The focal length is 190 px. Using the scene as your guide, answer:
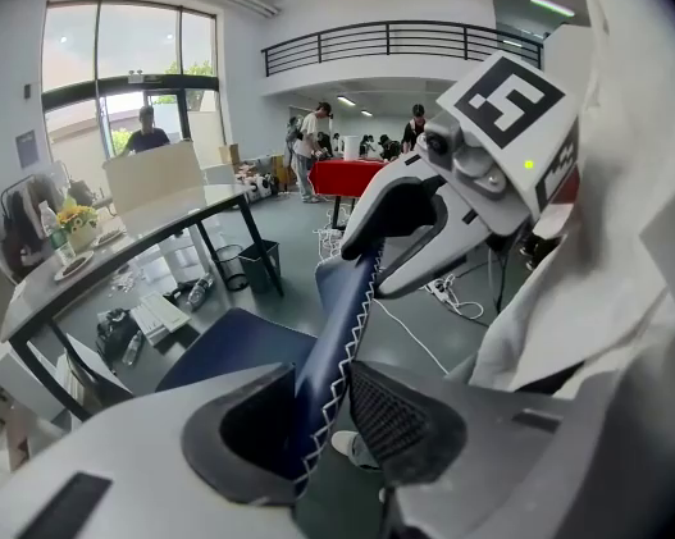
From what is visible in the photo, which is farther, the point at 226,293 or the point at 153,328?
the point at 226,293

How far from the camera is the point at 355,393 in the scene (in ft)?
0.305

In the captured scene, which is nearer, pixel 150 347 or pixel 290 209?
pixel 150 347

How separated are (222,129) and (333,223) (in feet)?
13.381

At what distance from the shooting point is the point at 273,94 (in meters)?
3.684

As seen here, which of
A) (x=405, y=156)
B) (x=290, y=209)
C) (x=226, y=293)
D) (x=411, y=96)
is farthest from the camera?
(x=411, y=96)

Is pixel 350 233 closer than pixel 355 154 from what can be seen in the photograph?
Yes

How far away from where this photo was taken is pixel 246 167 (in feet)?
12.205

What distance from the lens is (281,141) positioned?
4.841m

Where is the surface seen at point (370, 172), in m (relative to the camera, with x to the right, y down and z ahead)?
(0.297, -0.835, 1.548)

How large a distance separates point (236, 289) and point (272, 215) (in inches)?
66.85

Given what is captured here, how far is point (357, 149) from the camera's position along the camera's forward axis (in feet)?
5.968

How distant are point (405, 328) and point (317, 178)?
1552mm

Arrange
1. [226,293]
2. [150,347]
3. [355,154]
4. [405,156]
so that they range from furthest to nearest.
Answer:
[355,154], [226,293], [150,347], [405,156]

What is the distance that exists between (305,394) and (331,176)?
6.200 feet

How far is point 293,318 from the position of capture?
116.2 centimetres

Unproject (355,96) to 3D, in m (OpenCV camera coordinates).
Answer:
(0.633, -5.047, 4.498)

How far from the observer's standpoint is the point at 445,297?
51.99 inches

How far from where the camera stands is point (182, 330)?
3.283ft

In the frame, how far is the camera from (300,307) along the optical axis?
1235 mm

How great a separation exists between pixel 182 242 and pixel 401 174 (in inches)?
68.96

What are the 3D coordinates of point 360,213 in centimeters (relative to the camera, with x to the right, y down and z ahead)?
(2.2, -5.2, 17.3)

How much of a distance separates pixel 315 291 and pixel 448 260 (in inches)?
50.43
